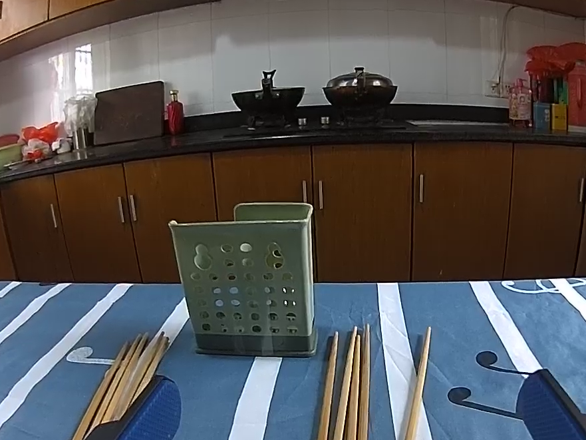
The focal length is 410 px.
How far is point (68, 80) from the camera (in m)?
1.76
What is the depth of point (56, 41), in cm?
166.4
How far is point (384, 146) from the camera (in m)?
1.49
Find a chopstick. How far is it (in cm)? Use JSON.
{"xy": [420, 374], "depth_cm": 36.8}
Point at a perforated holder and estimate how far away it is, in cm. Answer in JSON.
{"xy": [247, 269], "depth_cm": 37.3}
